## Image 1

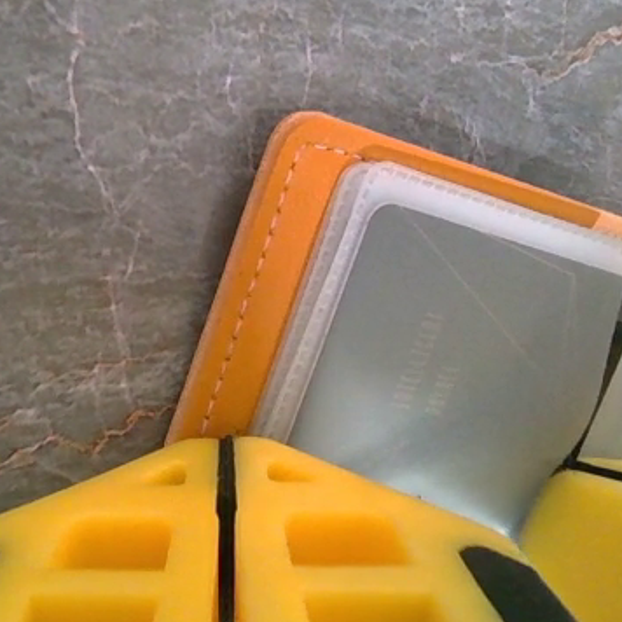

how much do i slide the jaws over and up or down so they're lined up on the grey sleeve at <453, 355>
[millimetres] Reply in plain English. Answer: About 33 mm to the right and 10 mm up.
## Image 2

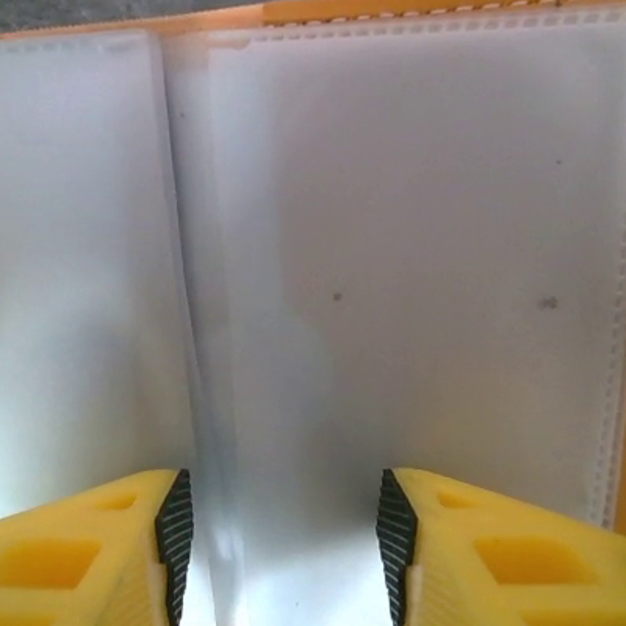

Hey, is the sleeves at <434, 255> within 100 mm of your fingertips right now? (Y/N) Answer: Y
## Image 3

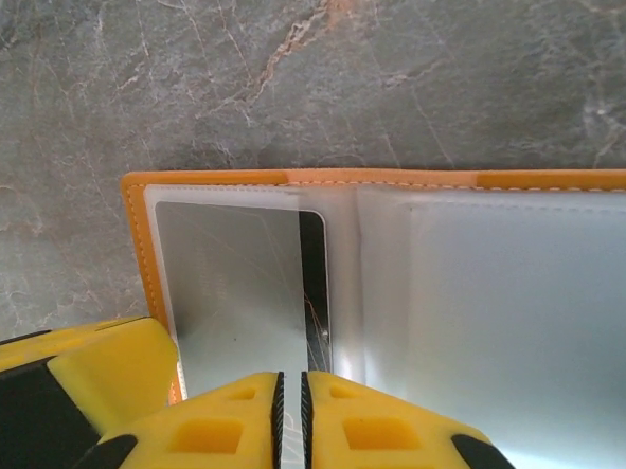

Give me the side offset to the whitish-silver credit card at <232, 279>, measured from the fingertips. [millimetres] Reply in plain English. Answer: 16 mm to the left.
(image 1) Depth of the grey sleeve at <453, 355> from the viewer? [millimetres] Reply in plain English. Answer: The depth is 100 mm.
